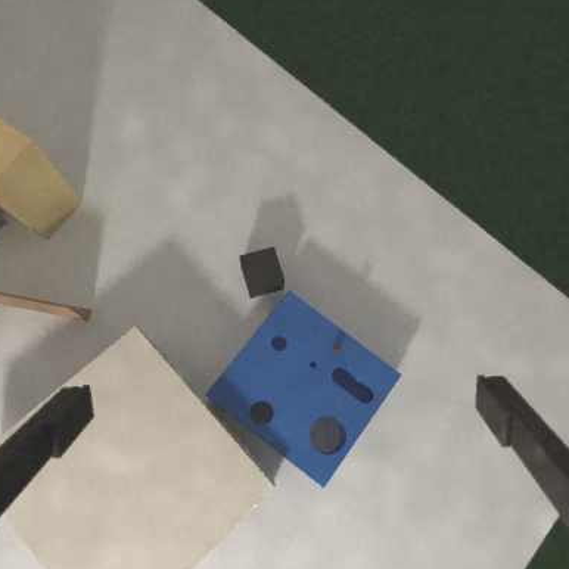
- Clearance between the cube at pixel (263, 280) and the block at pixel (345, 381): 1 centimetre
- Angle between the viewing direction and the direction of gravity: 16°
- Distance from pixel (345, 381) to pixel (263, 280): 12 centimetres
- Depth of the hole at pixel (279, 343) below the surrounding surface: 1 centimetre
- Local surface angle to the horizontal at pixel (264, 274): 1°
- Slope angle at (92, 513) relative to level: 0°
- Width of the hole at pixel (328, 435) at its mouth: 3 centimetres
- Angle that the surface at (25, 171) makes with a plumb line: 0°
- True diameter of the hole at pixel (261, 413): 2 centimetres
